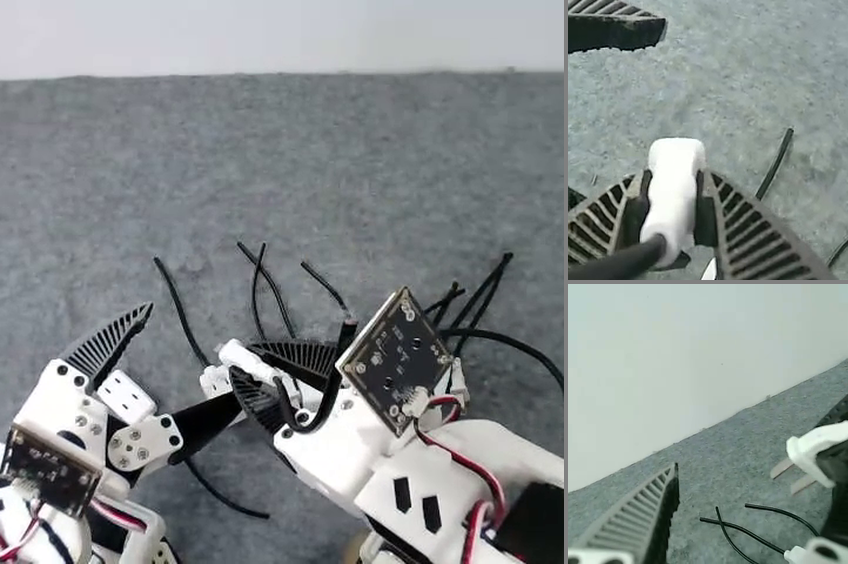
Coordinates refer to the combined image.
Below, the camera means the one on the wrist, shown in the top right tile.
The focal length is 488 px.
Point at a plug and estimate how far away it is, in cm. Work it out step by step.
Pixel: (673, 171)
Opposite edges: (649, 200), (695, 205)
Span in the image = sqrt((695 - 649)^2 + (205 - 200)^2) = 46 px
True span: about 1.1 cm
Distance = focal length * true span / span in the image = 488 * 1.1 / 46 = 11.7 cm
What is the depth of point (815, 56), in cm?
48.6
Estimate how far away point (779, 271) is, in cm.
8.7
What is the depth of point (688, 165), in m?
0.12
